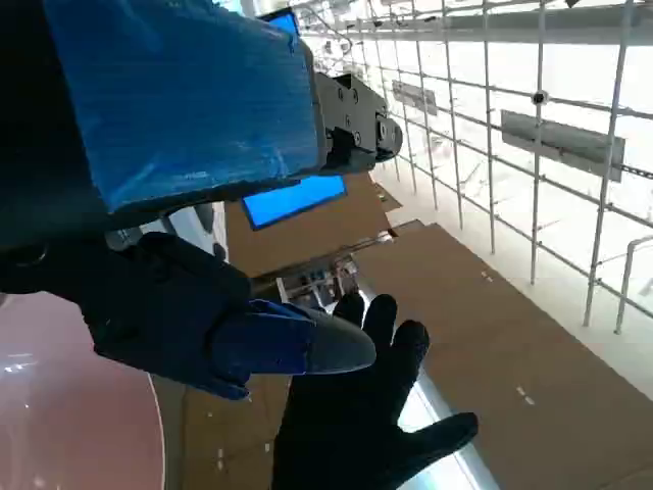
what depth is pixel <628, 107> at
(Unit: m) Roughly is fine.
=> Roughly 2.20 m
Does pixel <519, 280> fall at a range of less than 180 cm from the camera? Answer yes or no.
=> No
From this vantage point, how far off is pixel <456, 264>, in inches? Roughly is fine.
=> Roughly 109 in
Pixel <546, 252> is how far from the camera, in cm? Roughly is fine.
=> Roughly 312 cm
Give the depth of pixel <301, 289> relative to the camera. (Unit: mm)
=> Roughly 3294 mm
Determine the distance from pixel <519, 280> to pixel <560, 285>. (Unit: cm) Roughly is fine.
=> Roughly 29 cm
